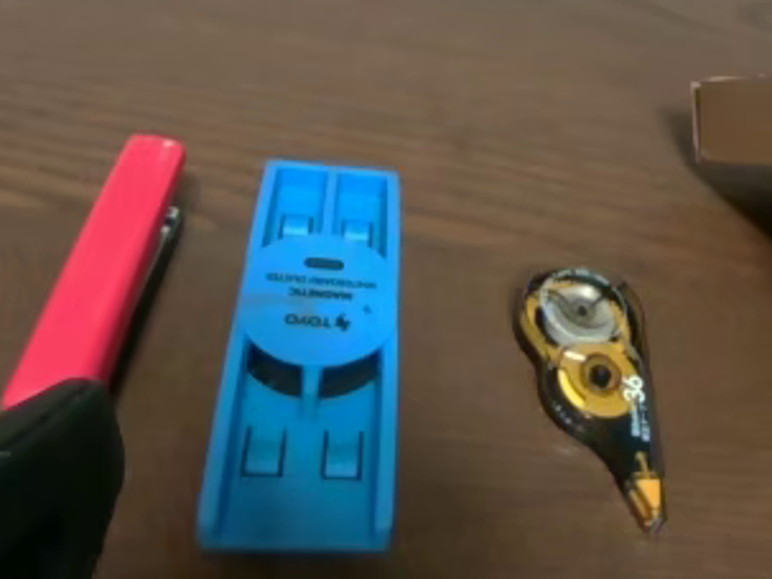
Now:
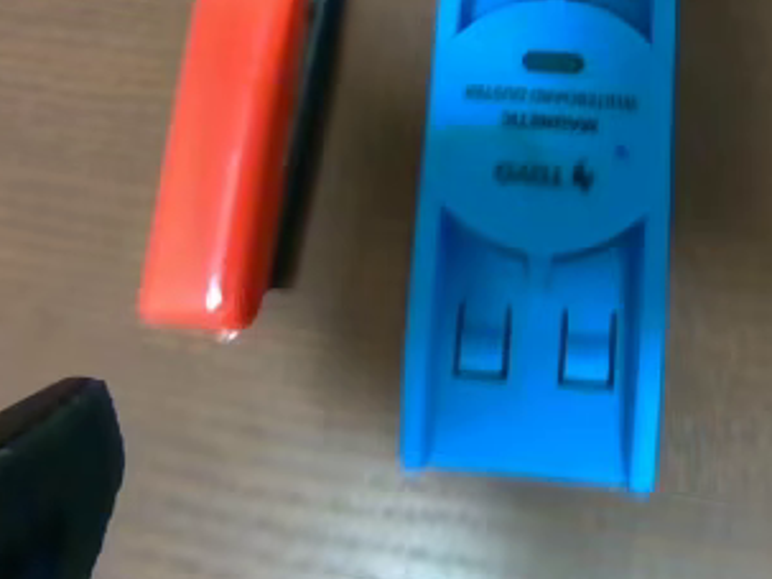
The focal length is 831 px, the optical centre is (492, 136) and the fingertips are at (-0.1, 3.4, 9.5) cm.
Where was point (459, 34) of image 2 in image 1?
[264, 247]
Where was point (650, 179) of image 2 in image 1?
[386, 326]
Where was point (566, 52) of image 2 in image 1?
[332, 259]
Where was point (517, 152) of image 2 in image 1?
[299, 308]
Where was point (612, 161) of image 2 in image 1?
[362, 315]
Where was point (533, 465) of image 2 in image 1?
[298, 538]
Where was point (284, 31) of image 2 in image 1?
[147, 236]
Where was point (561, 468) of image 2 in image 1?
[320, 539]
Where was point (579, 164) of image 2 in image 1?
[340, 316]
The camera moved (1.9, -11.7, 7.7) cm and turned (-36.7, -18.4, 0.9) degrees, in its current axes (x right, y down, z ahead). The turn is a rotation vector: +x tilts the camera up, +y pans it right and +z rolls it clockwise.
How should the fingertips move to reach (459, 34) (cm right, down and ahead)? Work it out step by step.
In image 1: (264, 247)
Lens distortion: small
Corrected for the turn = (264, 247) rotated by (36.7, 18.4, -0.9) degrees = (532, -323)
Parallax in y = -323 - 34 = -357 px
Pixels from centre = -323 - 136 = -459 px
Depth = (focal length * move down - pixels from centre * move ahead) / parallax = (831 * (-11.7) - (-459) * 7.7) / (-357) = (-9722.7 - (-3534.3)) / (-357) = -6188.4 / (-357) = 17.3 cm
Right of the camera = (x - centre x) * depth / focal length = (459 - 492) * 17.3 / 831 = -0.7 cm
Down from the camera = (y - centre y) * depth / focal length = (34 - 136) * 17.3 / 831 = -2.1 cm
From the fingertips = (right, down, depth) - fingertips = (-0.7, -2.1, 17.3) - (-0.1, 3.4, 9.5) = (-0.6, -5.5, 7.8) cm
Is that point where the fingertips would close? no
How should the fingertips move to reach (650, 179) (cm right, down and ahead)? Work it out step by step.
In image 1: (386, 326)
Lens distortion: small
Corrected for the turn = (386, 326) rotated by (36.7, 18.4, -0.9) degrees = (666, -238)
Parallax in y = -238 - 179 = -417 px
Pixels from centre = -238 - 136 = -374 px
Depth = (focal length * move down - pixels from centre * move ahead) / parallax = (831 * (-11.7) - (-374) * 7.7) / (-417) = (-9722.7 - (-2879.8)) / (-417) = -6842.9 / (-417) = 16.4 cm
Right of the camera = (x - centre x) * depth / focal length = (650 - 492) * 16.4 / 831 = 3.1 cm
Down from the camera = (y - centre y) * depth / focal length = (179 - 136) * 16.4 / 831 = 0.8 cm
From the fingertips = (right, down, depth) - fingertips = (3.1, 0.8, 16.4) - (-0.1, 3.4, 9.5) = (3.2, -2.6, 6.9) cm
Is that point where the fingertips would close? no
